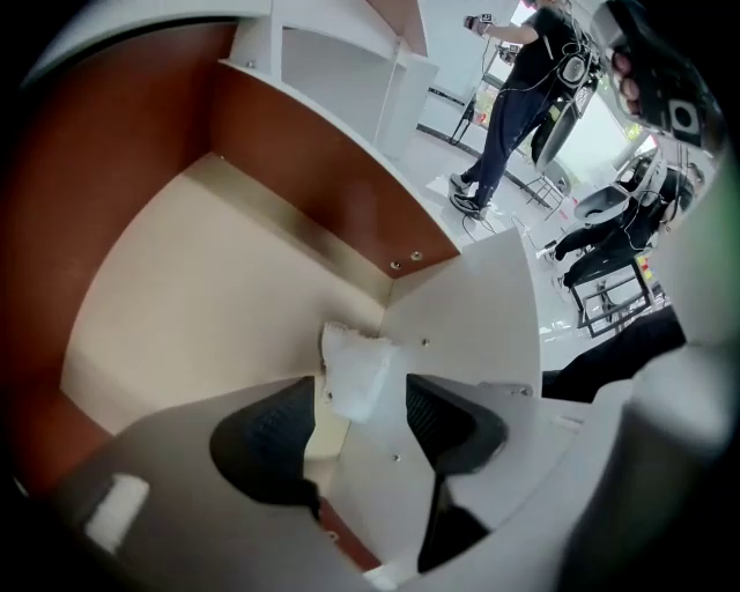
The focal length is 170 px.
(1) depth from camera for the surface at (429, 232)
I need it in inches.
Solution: Approximately 5.8 inches
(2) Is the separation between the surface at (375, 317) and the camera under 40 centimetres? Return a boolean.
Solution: True
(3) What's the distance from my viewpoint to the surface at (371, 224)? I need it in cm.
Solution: Approximately 16.0 centimetres
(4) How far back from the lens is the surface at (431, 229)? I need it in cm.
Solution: Approximately 14.5 centimetres
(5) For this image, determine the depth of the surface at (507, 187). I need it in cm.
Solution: Approximately 167.0 centimetres
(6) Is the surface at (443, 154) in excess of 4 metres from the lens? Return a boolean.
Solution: False
